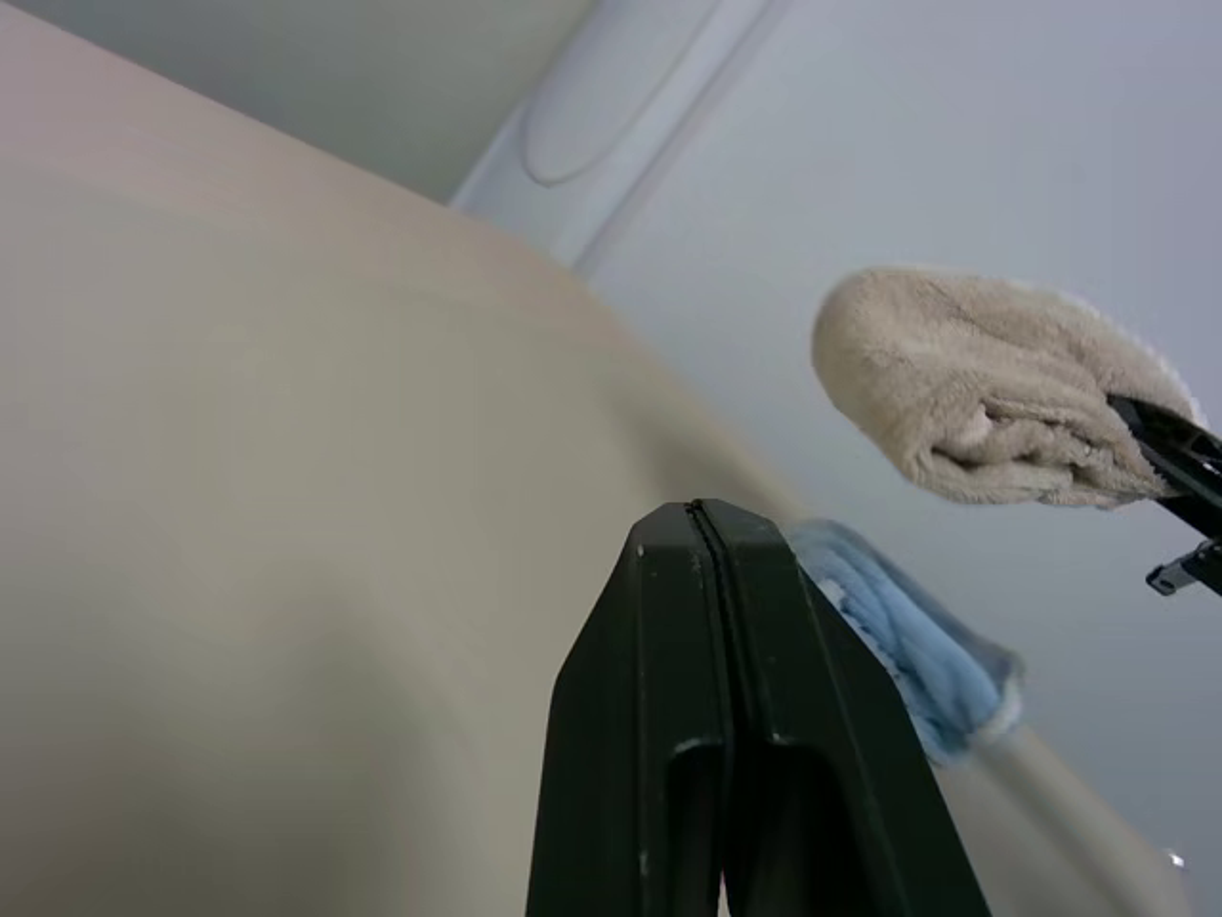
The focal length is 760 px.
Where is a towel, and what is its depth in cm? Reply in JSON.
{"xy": [957, 679], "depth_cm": 37.6}
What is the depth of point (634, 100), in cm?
81.5
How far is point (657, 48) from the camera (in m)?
0.80
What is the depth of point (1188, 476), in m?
0.26
